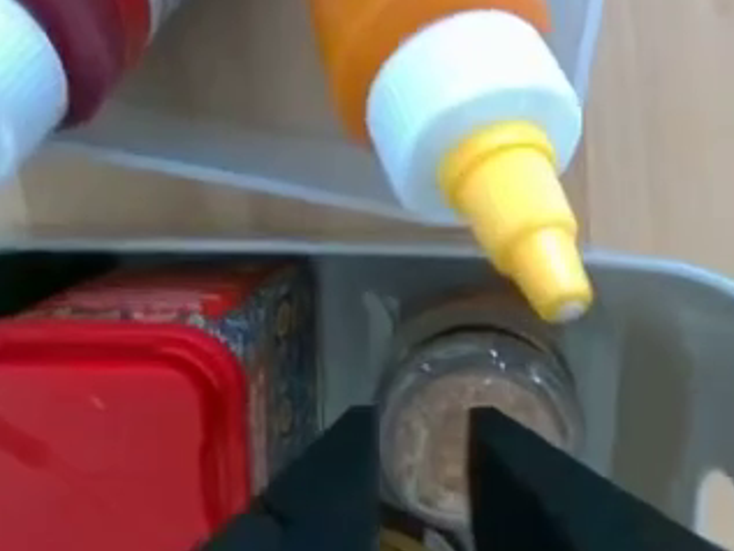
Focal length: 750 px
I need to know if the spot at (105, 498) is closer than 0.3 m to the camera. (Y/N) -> Y
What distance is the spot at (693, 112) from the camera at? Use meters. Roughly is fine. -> ~0.17 m
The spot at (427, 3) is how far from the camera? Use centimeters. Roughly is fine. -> ~10 cm
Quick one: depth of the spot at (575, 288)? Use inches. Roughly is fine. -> ~3 in
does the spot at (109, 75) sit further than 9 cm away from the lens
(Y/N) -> Y
